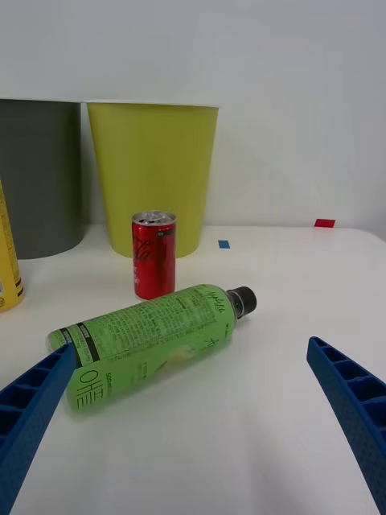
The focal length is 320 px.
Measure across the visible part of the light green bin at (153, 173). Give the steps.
Actual size ≈ 16.8 cm
Edges: (98, 179), (207, 182)
Size in the image = √((207 − 98)² + (182 − 179)²) = 109 px
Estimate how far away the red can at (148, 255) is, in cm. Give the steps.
Actual size ≈ 5.0 cm
Edges: (133, 255), (174, 255)
Size in the image = 174 − 133 = 41 px
Depth = focal length × actual size ÷ size in the image = 320 × 5.0 ÷ 41 = 39.0 cm
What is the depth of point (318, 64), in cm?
55.1
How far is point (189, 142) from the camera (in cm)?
42.7
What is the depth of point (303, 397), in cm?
27.1
